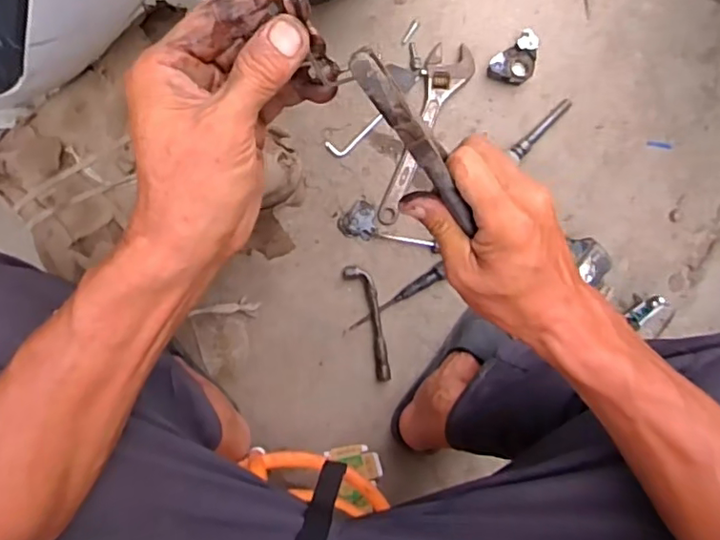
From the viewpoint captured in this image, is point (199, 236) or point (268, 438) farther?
point (268, 438)

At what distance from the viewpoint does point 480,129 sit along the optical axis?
88.3cm

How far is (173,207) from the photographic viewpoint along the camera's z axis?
27.4cm

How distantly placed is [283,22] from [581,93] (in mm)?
765

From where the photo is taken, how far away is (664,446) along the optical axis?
1.188ft

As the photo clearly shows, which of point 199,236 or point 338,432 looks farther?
point 338,432

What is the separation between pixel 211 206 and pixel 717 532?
362mm

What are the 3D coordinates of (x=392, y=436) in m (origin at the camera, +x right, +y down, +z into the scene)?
(0.048, 0.247, 0.852)

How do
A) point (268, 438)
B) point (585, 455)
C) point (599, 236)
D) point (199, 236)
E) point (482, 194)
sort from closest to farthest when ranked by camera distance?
1. point (199, 236)
2. point (482, 194)
3. point (585, 455)
4. point (268, 438)
5. point (599, 236)

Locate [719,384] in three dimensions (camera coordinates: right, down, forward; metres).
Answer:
(0.273, 0.086, 0.436)

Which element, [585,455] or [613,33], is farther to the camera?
[613,33]

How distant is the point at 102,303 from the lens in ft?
0.945

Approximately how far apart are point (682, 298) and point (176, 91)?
89.2 centimetres

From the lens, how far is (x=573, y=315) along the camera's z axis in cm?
36.4

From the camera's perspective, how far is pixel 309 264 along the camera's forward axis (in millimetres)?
846

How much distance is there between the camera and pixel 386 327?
2.813 ft

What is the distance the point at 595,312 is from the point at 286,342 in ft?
1.789

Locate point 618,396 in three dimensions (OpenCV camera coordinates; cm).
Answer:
(16.1, 7.9, 35.8)

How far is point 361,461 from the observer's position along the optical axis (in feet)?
2.722

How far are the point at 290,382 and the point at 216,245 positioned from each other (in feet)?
1.885

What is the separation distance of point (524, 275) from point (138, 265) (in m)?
0.215

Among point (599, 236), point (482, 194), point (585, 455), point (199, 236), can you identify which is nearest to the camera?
point (199, 236)

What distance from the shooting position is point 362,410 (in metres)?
0.844
